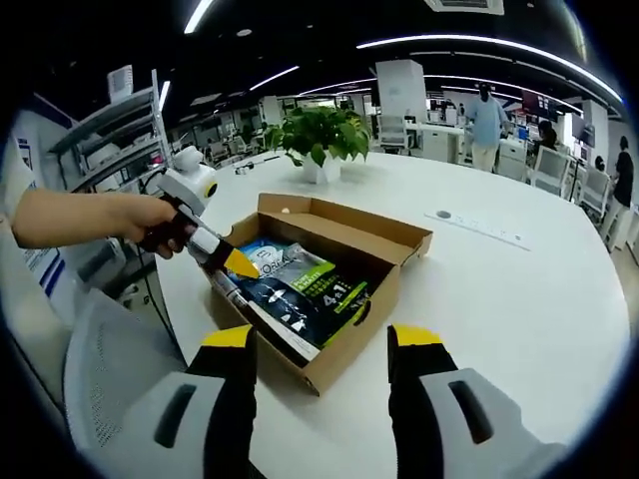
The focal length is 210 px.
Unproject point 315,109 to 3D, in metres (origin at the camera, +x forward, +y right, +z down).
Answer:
(0.578, -0.017, -0.400)

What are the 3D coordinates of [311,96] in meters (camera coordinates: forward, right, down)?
(5.626, -0.302, -4.448)

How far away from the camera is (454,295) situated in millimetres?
268

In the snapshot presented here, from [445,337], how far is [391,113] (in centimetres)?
590.7

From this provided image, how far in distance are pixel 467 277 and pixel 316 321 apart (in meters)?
0.270

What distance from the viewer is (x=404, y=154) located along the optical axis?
10.034ft

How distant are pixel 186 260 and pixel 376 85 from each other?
6296 mm

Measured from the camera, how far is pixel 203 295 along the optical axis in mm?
347

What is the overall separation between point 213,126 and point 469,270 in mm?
7197

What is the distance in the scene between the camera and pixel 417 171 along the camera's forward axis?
777 millimetres

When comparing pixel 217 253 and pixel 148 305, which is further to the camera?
pixel 148 305

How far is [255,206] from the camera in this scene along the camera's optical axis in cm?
67.9

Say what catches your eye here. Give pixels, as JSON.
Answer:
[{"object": "shoe box", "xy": [374, 289]}, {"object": "desk", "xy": [519, 289]}]

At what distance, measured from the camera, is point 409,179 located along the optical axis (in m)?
0.701

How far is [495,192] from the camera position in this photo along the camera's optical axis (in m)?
0.542

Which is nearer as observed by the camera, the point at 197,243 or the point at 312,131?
the point at 197,243

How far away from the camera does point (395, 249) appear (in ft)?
1.101

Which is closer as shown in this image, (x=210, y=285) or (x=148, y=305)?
(x=210, y=285)
